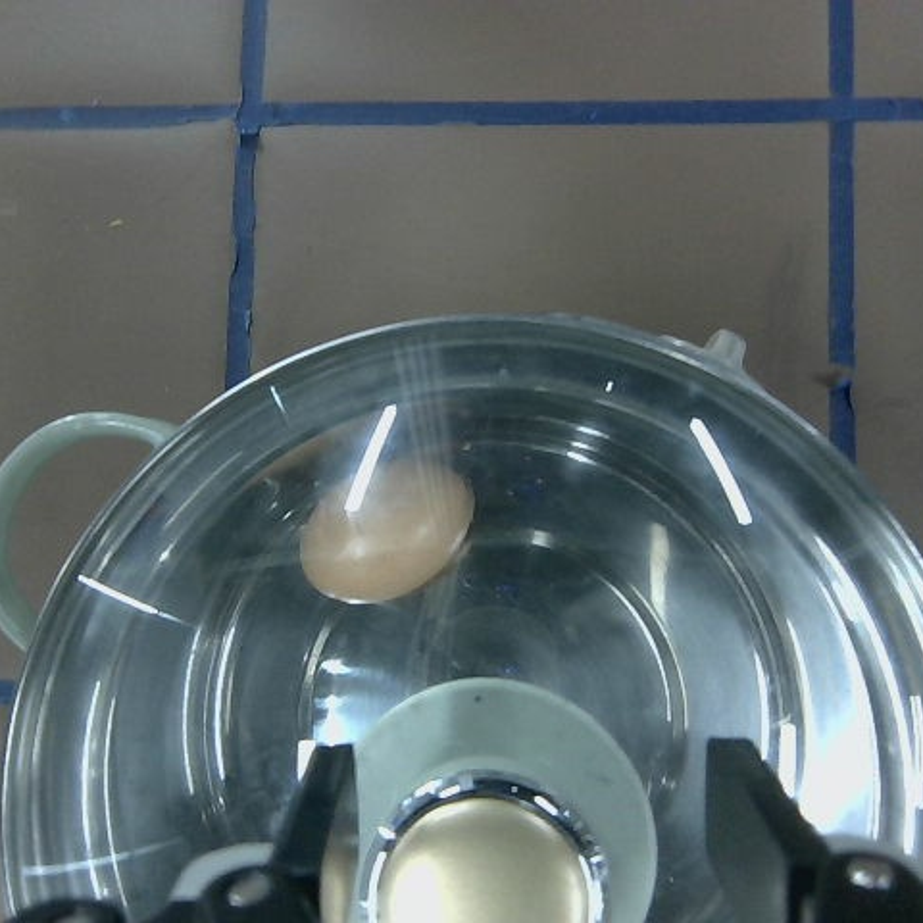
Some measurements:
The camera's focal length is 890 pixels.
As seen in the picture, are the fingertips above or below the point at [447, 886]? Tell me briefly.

In the picture, the fingertips are above the point at [447, 886].

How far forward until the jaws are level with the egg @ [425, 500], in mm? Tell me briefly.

The egg @ [425, 500]: 112 mm.

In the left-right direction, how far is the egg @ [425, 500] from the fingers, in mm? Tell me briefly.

23 mm to the left, roughly.

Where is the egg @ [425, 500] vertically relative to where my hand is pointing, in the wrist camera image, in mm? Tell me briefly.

It's 37 mm up.

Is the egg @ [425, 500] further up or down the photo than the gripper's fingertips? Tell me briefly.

In the photo, the egg @ [425, 500] appears further up.

